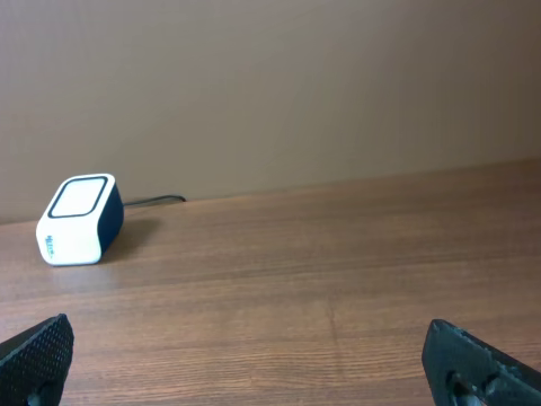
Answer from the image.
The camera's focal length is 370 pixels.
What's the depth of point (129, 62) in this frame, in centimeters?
53.7 cm.
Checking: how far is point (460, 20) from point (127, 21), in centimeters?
48.0 cm.
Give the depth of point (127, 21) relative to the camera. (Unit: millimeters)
512 mm.
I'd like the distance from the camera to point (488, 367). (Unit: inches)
2.9 in.
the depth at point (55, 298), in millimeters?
419 mm.
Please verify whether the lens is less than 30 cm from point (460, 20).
No.
